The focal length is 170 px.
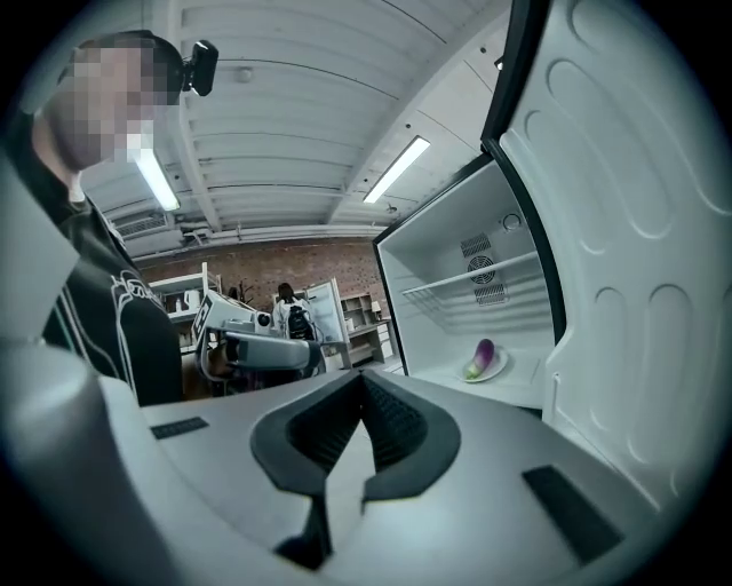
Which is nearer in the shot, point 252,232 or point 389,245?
point 389,245

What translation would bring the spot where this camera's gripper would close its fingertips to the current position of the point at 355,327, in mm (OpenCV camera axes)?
(-175, 663, 3004)

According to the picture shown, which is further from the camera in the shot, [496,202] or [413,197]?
[413,197]

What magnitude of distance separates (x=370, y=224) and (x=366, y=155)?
6.145 ft

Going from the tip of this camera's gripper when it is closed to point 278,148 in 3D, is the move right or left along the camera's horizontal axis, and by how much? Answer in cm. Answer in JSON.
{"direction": "left", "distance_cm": 95.1}

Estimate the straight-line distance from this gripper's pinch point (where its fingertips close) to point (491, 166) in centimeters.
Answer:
34.6

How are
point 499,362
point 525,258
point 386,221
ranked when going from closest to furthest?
point 525,258 → point 499,362 → point 386,221

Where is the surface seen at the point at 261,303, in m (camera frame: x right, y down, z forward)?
(-1.660, 0.241, 2.521)

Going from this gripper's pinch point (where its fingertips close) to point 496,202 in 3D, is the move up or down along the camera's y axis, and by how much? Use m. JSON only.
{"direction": "up", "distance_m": 0.248}

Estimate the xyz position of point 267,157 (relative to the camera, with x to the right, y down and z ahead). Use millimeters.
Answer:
(-1126, -1513, 1544)

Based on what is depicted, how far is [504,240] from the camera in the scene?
37.4 cm

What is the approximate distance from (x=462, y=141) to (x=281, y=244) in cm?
331.1

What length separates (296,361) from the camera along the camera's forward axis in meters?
0.14

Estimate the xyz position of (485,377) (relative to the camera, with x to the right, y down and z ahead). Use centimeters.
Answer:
(29.3, 21.5, 34.4)

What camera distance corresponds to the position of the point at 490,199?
0.982 ft

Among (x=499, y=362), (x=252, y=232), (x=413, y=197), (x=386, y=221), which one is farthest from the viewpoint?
(x=386, y=221)

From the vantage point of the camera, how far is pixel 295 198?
95.98 inches

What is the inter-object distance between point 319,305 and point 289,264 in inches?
46.32

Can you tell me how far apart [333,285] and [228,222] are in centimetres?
223.8

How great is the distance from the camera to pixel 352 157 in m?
1.92

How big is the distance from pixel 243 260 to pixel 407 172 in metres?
3.04

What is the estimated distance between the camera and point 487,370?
0.37 metres

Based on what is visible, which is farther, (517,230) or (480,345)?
(480,345)

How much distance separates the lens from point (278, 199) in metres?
2.34

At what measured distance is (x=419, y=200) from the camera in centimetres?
338.3

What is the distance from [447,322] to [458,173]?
472mm

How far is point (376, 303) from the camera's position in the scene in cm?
322.6
